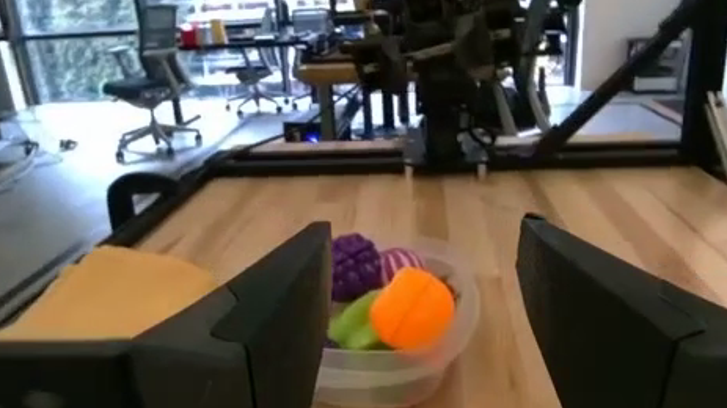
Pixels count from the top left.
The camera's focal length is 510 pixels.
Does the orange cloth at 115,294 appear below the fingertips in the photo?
Yes.

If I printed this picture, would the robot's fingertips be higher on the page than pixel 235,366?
Yes.

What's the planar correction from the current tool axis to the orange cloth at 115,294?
You'd move 22.8 cm left and 20.1 cm down.

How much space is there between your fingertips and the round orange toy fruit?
21.7 cm.

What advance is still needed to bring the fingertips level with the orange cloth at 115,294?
26.1 cm or so.

